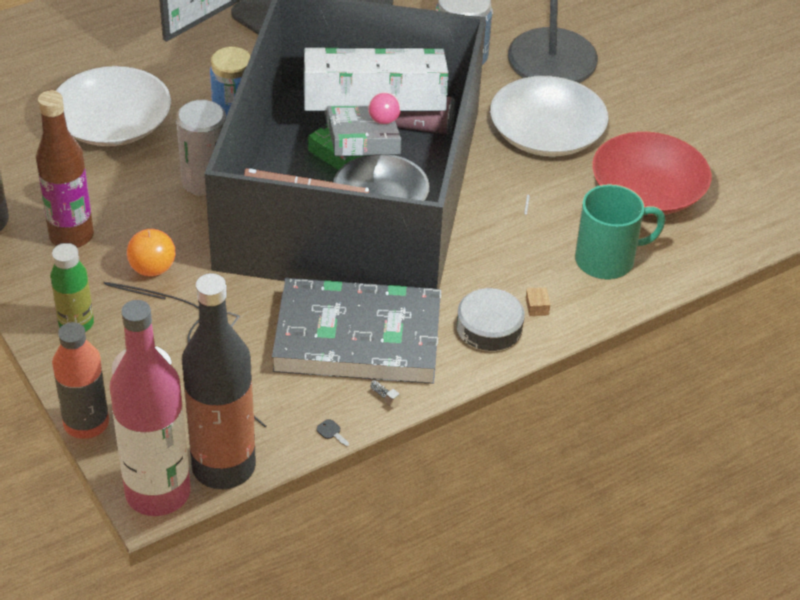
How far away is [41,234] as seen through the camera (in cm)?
217.9

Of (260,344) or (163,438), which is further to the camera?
(260,344)

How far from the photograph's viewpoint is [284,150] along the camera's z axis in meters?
2.31

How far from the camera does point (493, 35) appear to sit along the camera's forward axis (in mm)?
2521

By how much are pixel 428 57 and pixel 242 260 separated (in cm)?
40.9

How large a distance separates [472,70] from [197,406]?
65.9 centimetres

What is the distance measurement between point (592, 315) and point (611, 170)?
0.900 feet

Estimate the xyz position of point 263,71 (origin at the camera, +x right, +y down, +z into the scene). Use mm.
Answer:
(-189, -317, 2255)

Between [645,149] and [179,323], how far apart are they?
0.71 meters

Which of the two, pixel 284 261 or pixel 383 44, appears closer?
pixel 284 261

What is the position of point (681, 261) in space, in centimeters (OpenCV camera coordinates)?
(37.8, -5.2, 218.3)

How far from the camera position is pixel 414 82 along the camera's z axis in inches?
88.46

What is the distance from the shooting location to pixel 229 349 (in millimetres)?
1750

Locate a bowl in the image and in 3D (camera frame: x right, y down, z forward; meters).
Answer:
(114, 105), at (-0.415, -0.283, 2.366)

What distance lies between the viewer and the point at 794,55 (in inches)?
98.83

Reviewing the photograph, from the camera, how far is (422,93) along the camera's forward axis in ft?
7.41

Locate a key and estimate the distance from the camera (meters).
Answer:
(331, 431), 1.953 meters

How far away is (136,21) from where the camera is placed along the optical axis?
251.6cm

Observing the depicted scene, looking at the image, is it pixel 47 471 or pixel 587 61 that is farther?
pixel 47 471
